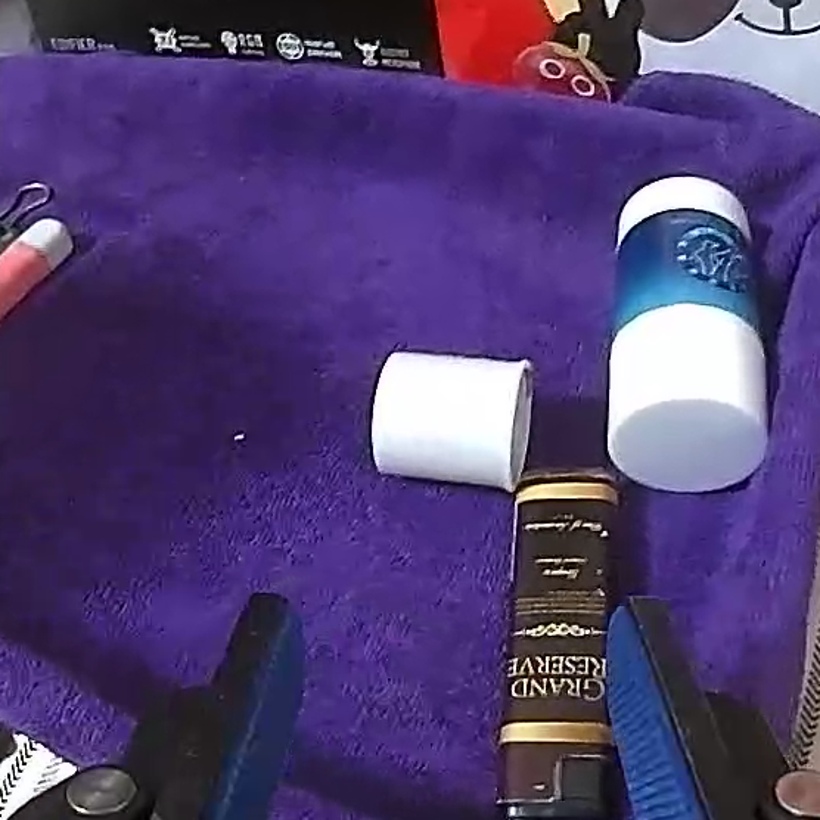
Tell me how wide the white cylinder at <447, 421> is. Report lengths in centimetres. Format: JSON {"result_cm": 3.4}
